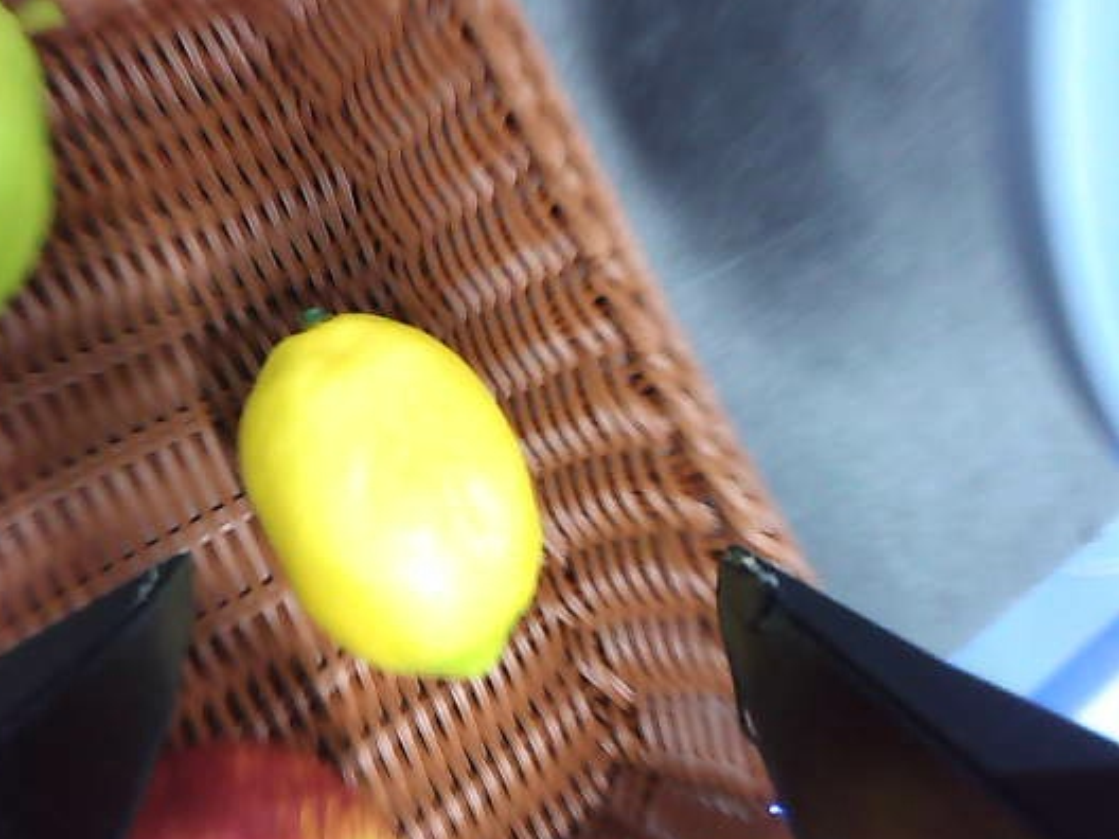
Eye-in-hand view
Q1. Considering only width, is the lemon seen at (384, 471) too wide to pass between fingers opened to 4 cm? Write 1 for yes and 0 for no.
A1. 1

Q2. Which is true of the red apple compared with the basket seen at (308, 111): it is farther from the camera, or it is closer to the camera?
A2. closer

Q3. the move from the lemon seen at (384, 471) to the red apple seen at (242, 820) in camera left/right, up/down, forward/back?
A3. 2.2 cm to the left / 5.6 cm down / 2.3 cm back

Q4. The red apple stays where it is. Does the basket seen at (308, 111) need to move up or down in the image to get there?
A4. down

